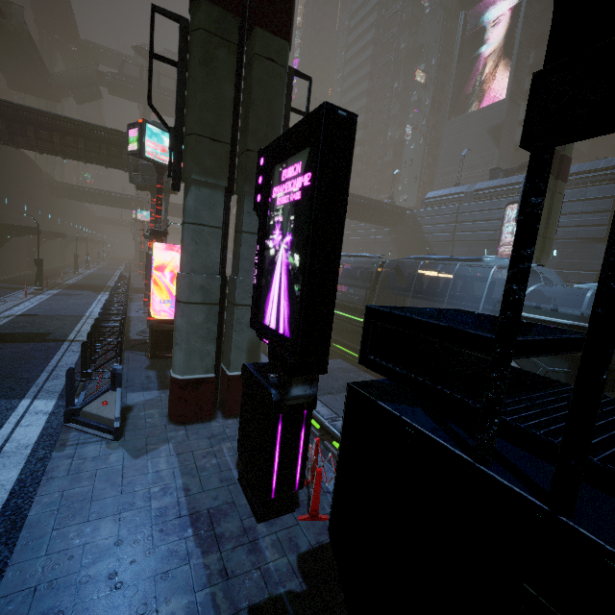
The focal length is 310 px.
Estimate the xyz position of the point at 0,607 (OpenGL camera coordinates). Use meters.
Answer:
(-3.41, -3.34, -3.42)

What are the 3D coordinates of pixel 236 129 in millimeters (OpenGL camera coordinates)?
(-1678, 4234, -7305)

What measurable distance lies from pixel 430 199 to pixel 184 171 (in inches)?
1339

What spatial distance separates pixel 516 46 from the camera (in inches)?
1467

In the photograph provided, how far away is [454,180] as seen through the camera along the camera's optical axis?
1734 inches

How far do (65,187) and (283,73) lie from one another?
2046 inches

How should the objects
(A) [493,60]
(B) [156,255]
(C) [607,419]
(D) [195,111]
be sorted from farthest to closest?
(A) [493,60], (B) [156,255], (D) [195,111], (C) [607,419]

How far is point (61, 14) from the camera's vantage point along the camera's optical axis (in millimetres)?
51438

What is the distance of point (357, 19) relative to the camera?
62.3 meters

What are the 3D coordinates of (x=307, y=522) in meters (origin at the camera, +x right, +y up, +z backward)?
(-0.01, -3.50, -5.01)

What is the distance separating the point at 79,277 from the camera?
35.9 meters

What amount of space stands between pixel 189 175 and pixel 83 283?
30966mm

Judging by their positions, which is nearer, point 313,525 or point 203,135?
point 313,525

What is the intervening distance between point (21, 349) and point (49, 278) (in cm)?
2695

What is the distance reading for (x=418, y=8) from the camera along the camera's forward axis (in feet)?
179

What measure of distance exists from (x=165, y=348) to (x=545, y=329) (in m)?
12.1

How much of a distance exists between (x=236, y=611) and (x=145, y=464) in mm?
3300

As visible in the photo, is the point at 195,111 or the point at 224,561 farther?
the point at 195,111

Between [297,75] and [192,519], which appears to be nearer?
[192,519]

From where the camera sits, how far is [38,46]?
182ft

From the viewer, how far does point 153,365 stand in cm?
1105

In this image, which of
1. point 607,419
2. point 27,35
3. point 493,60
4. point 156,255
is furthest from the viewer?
point 493,60

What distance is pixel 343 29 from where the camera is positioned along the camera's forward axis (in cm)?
6931
